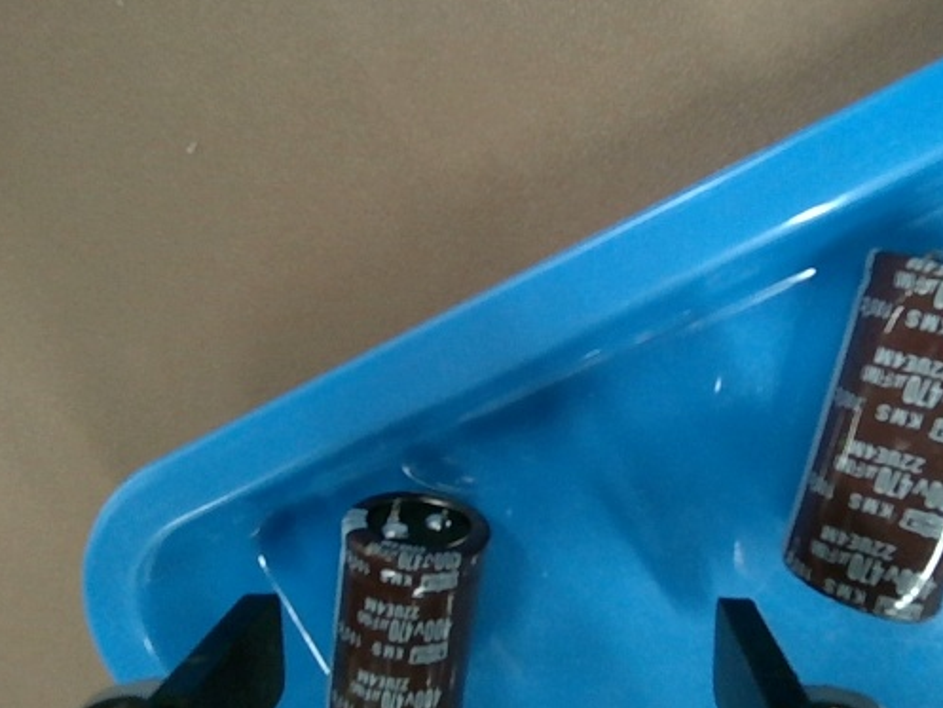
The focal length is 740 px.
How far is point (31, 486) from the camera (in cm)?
18.5
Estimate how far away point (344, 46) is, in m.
0.15
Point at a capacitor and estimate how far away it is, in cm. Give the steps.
Pixel: (408, 621)
Edge pixels: (336, 616), (470, 628)
Size in the image = √((470 - 336)² + (628 - 616)²) = 135 px
Real size ≈ 2.7 cm
Distance from the camera = focal length · real size / size in the image = 740 · 2.7 / 135 = 14.8 cm
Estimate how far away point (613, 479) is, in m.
0.16
